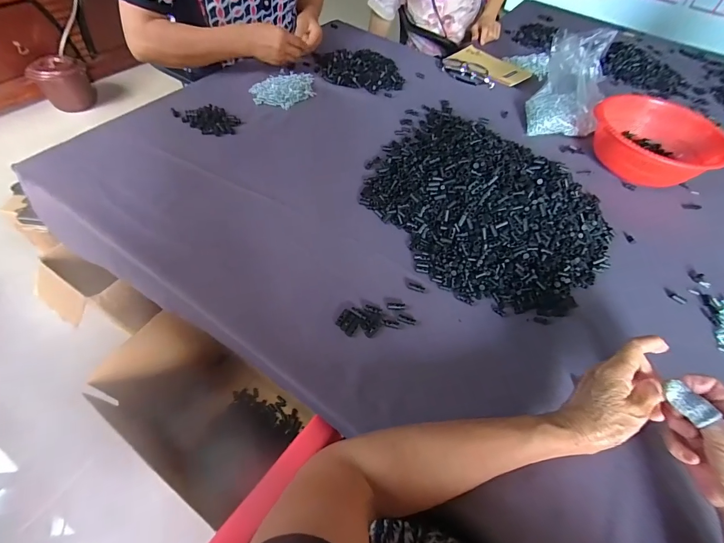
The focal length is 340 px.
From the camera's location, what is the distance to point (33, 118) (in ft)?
5.085

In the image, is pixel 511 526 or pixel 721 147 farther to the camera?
pixel 721 147

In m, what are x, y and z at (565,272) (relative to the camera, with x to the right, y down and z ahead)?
(0.306, 0.002, 0.506)

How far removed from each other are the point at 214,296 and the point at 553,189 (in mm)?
546

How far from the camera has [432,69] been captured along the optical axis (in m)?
0.888

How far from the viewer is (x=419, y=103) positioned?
2.584ft

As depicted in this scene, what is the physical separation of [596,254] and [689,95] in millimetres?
853

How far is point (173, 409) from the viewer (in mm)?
821

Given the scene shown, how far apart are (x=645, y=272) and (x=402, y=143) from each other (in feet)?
1.590

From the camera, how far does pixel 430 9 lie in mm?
1087

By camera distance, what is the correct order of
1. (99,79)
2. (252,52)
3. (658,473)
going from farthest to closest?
(99,79) > (252,52) > (658,473)

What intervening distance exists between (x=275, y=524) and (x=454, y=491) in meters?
0.159

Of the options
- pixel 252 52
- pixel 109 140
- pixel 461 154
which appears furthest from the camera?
pixel 252 52

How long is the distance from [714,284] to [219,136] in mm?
897

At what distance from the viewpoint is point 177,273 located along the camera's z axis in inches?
18.94

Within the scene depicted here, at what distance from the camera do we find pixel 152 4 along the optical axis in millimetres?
701

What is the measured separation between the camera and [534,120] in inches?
29.23

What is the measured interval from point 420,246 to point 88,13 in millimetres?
2098

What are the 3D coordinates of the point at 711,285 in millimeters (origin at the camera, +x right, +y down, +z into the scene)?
(557, 22, 537)

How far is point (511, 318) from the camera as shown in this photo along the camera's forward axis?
0.476 meters

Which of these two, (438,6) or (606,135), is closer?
(606,135)

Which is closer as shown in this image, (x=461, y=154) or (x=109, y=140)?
(x=461, y=154)

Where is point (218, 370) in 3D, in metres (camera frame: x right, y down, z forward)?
(-0.378, 0.261, 0.887)
